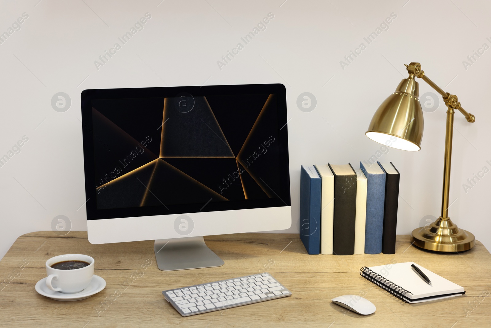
Operator: How far do you reckon the computer monitor at pixel (185, 167) is from the black book at pixel (390, 208)? Answer in cm.
Robot: 53 centimetres.
Operator: Okay, the black book at pixel (390, 208) versus the wireless keyboard: which one's closer to the camera?
Robot: The wireless keyboard.
Operator: In this picture, how far from the camera is the brass desk lamp? Answer in cm.
Robot: 137 centimetres.
